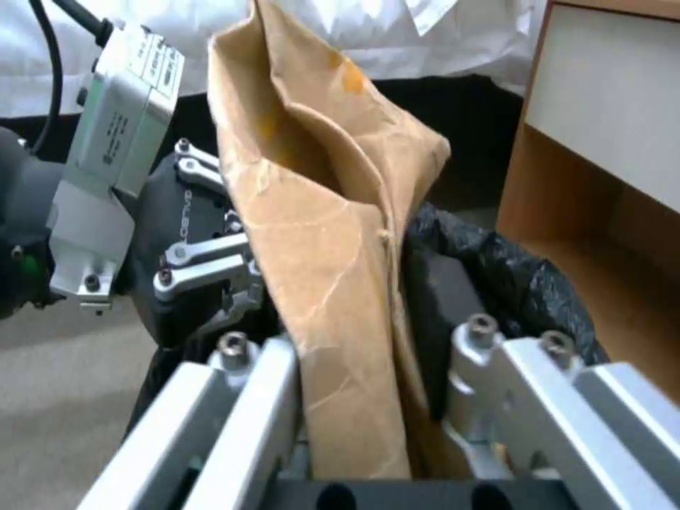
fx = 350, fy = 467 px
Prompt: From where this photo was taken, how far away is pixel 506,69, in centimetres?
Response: 66 centimetres

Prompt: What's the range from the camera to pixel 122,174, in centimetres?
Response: 15 centimetres

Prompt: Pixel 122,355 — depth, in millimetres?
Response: 632 millimetres

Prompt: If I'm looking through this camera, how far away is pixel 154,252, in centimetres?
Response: 17 centimetres

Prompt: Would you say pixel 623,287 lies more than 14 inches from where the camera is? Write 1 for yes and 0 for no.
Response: 1

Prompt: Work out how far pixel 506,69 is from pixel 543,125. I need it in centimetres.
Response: 13 centimetres

